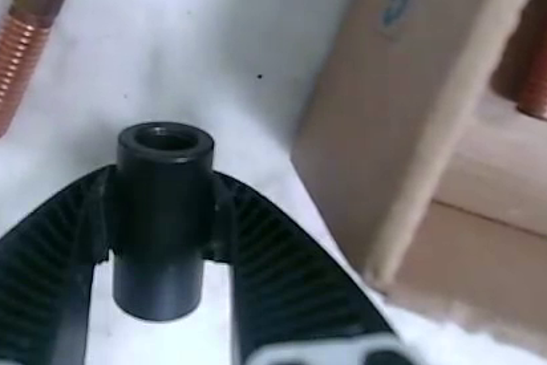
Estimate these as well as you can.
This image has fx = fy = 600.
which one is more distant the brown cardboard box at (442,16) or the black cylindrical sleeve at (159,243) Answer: Of the pair the brown cardboard box at (442,16) and the black cylindrical sleeve at (159,243), the one farther out is the black cylindrical sleeve.
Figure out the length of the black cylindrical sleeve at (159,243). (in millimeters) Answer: The longest visible dimension of the black cylindrical sleeve at (159,243) is 41 mm.
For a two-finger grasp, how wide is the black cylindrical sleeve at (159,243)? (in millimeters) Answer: A gripper closing on the black cylindrical sleeve at (159,243) needs an opening of about 19 mm.
